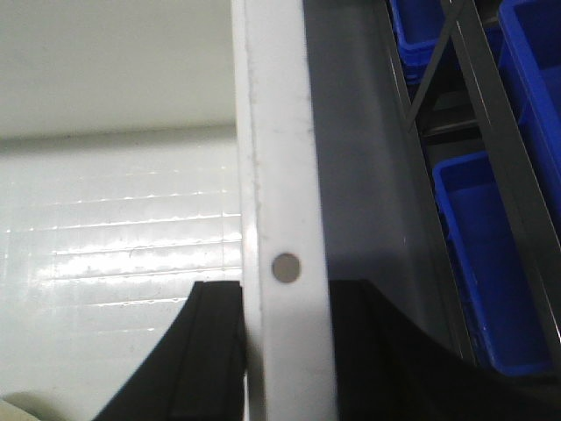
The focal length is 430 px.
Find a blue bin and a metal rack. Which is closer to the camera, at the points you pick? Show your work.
Blue bin: pixel (501, 316), depth ≈ 90.6 cm
Metal rack: pixel (489, 117), depth ≈ 58.4 cm
Compare the depths: 58.4 < 90.6
Answer: metal rack
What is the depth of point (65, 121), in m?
0.31
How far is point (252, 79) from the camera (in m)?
0.10
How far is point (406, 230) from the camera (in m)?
1.14
